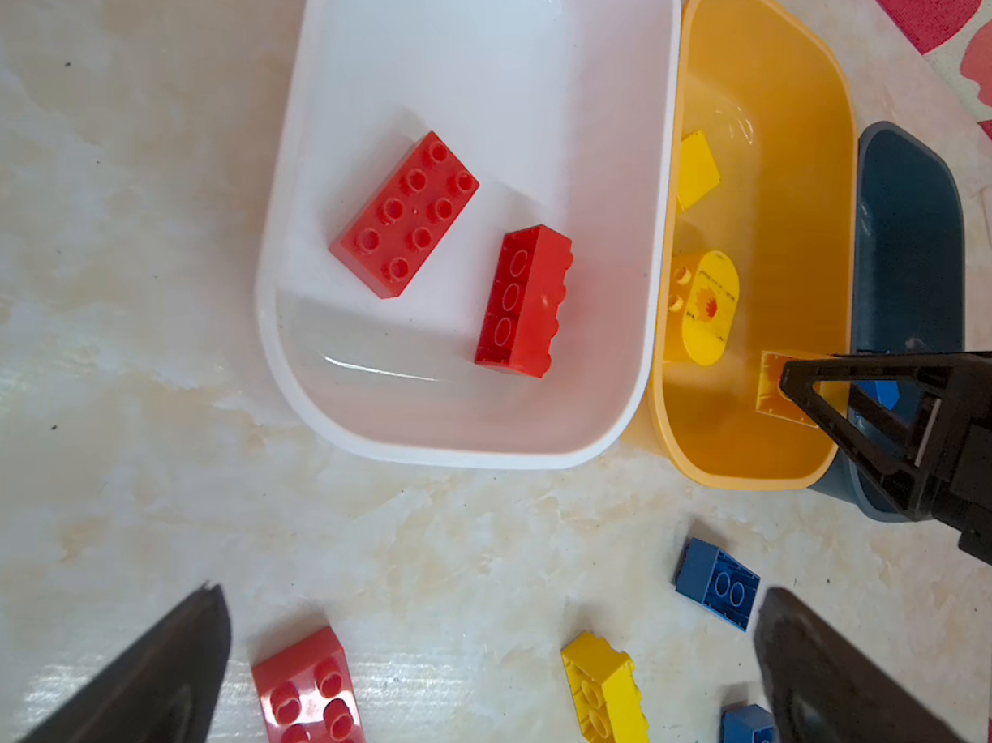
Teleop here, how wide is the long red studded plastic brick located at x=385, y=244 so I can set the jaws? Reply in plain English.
Side to side, the width of the long red studded plastic brick located at x=385, y=244 is about 31 millimetres.
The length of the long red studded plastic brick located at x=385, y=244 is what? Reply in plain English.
Measured end to end, the long red studded plastic brick located at x=385, y=244 is approximately 67 millimetres.
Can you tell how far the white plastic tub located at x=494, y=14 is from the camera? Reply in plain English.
By my estimate, the white plastic tub located at x=494, y=14 is 278 millimetres from the camera.
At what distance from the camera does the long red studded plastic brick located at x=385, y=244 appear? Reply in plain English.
By my estimate, the long red studded plastic brick located at x=385, y=244 is 226 millimetres from the camera.
